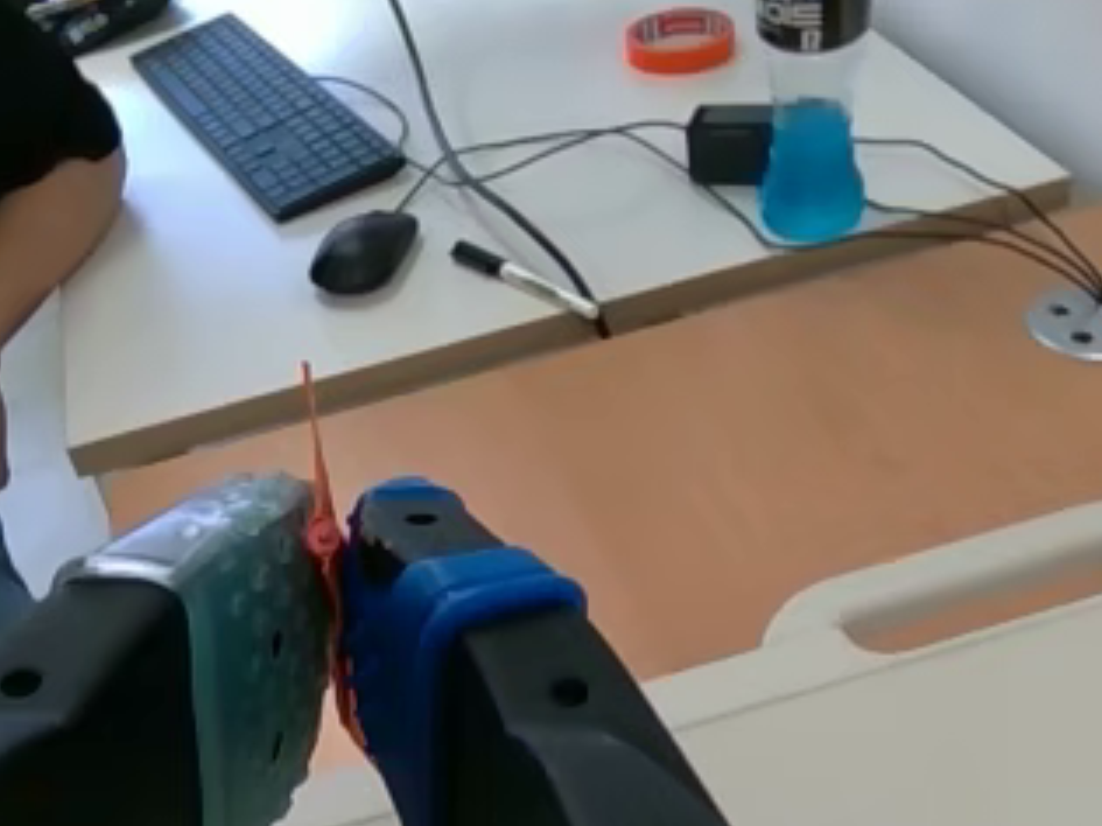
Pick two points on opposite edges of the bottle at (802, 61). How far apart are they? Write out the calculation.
Actual size ~ 5.4 cm
Edges: (771, 61), (858, 61)
Apparent size = 858 - 771 = 87 px
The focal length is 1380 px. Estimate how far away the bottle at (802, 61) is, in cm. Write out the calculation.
Distance from the camera = focal length * actual size / apparent size = 1380 * 5.4 / 87 = 85.7 cm
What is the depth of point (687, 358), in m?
0.857
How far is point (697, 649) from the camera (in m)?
0.681
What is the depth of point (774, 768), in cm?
34.4
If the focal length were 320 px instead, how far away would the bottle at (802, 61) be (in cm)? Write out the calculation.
Distance from the camera = focal length * actual size / apparent size = 320 * 5.4 / 87 = 19.9 cm
